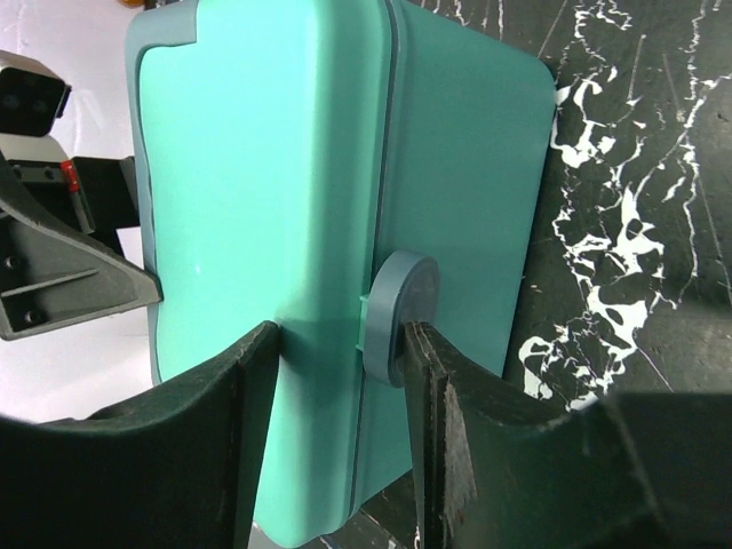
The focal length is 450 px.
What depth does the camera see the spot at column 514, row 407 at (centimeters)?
Roughly 7.5 cm.

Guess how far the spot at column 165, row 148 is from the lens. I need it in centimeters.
19.4 cm from the camera.

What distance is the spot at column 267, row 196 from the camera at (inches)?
It's 5.6 in away.

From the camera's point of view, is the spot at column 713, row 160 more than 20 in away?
Nope

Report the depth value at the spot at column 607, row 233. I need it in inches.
8.4 in, roughly.

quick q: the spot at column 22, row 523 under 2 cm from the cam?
Nope

